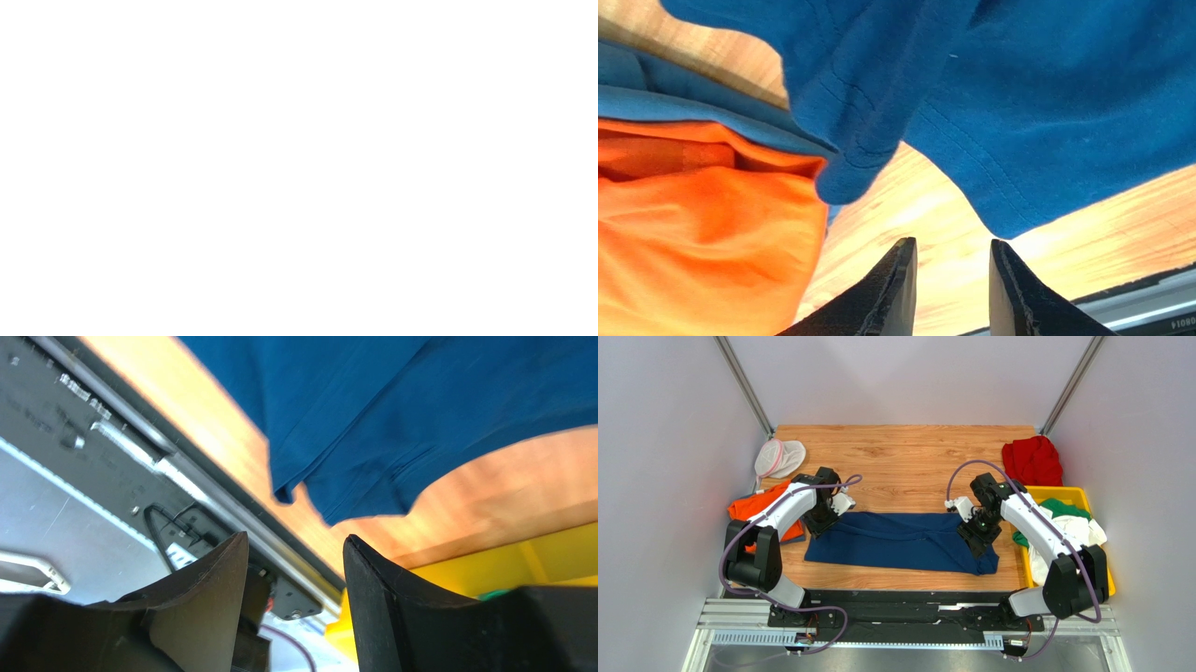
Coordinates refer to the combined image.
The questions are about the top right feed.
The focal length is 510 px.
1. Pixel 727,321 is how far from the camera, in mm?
257 millimetres
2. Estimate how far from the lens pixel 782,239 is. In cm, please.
21.3 centimetres
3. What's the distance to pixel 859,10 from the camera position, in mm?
151 millimetres
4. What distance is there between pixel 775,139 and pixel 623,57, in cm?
5.8 centimetres
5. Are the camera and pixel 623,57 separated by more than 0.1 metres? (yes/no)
yes
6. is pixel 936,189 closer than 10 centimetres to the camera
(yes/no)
no
